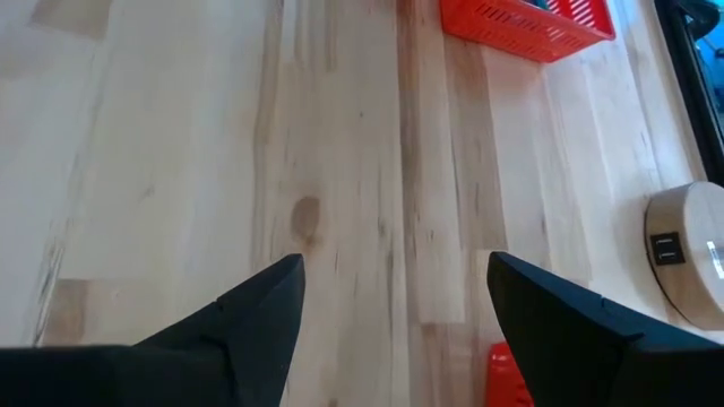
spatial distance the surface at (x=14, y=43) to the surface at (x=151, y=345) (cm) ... 21.4
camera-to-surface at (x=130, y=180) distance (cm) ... 18.4
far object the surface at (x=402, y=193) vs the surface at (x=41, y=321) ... surface at (x=402, y=193)
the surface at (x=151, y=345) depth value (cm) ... 5.6
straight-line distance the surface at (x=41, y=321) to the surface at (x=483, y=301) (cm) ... 23.9
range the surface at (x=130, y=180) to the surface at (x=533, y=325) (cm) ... 19.2
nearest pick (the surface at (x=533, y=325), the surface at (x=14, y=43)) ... surface at (x=533, y=325)
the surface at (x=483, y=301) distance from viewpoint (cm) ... 25.0
